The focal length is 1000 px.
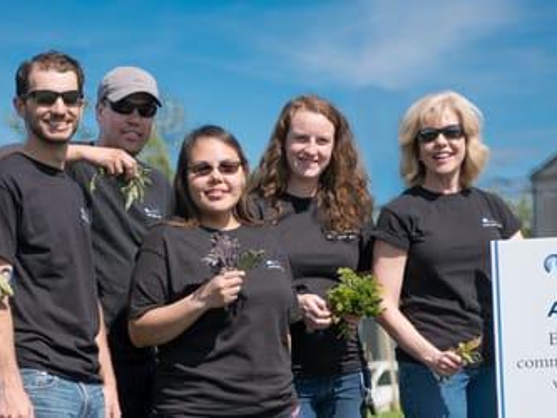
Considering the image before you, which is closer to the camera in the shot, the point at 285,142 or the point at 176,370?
the point at 176,370

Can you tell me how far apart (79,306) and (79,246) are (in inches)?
10.5

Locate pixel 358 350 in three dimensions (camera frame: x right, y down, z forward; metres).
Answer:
(0.42, 0.74, 5.30)

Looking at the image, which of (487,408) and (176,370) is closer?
(176,370)

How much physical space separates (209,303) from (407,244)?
4.48 feet

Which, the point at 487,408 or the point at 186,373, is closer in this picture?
the point at 186,373

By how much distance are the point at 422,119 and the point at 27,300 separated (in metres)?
2.36

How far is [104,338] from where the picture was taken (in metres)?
4.69

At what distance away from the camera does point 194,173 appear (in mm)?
4660

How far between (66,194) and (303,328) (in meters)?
1.46

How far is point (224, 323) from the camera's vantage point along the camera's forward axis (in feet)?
14.5

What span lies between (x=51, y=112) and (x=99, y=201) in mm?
780

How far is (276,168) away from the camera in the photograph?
540 cm

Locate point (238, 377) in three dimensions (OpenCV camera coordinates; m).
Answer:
(-0.17, 0.73, 4.36)

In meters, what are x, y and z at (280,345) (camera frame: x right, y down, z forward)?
(0.01, 0.62, 4.53)

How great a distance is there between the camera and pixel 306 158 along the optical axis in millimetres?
5283

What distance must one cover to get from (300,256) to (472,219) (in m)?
0.94

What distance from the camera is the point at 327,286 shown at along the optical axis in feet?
16.8

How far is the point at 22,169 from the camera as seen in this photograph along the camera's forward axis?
4.33 m

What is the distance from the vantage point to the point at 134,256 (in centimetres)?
510

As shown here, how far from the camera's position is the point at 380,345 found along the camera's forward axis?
1600 centimetres
